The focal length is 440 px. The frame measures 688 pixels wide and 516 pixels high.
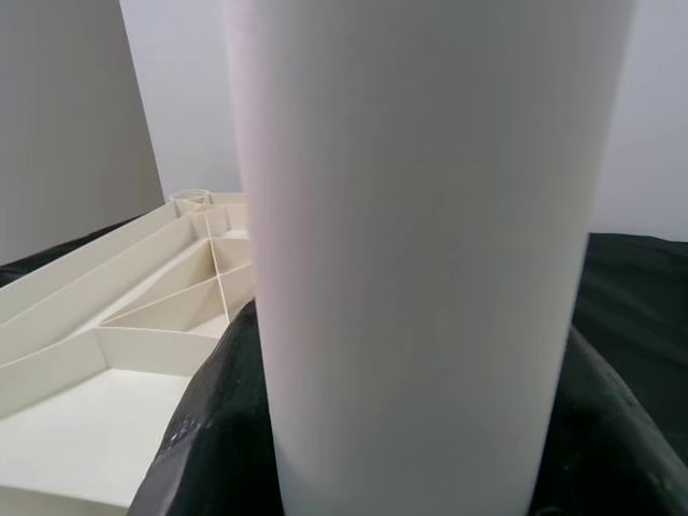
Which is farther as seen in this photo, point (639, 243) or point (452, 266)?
point (639, 243)

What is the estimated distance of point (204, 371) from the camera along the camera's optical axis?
62 mm

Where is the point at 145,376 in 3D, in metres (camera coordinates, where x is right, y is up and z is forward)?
(-0.116, -0.072, 0.253)

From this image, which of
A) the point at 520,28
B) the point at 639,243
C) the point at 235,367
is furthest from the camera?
the point at 639,243

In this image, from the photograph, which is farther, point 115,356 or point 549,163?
point 115,356

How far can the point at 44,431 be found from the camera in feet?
0.703

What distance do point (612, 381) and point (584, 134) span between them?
3.7cm

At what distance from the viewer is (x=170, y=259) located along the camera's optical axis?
414 mm

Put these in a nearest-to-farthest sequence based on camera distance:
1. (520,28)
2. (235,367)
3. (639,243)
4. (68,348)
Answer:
1. (520,28)
2. (235,367)
3. (68,348)
4. (639,243)

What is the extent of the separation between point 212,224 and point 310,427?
46.4 centimetres

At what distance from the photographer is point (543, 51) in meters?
0.039

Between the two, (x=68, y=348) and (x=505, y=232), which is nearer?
(x=505, y=232)

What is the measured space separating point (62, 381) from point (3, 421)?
0.034 metres

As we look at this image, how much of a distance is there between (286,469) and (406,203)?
0.040 meters

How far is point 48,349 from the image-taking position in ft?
0.849

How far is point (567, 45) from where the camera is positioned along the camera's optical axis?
40 millimetres

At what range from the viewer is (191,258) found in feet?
1.312

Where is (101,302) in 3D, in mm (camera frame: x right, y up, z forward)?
(-185, -38, 330)

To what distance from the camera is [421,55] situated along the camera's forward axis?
1.54 inches

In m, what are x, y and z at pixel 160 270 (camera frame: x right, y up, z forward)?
(-0.167, -0.016, 0.393)

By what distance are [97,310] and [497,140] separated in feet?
1.140

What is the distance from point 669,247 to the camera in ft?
1.455
